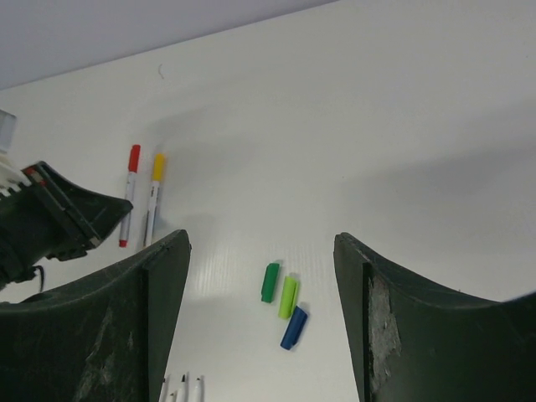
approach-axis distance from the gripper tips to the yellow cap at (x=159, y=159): 10 inches
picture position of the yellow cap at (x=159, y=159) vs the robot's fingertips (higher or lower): higher
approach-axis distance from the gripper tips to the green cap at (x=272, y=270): 3 inches
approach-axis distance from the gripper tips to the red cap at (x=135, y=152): 10 inches
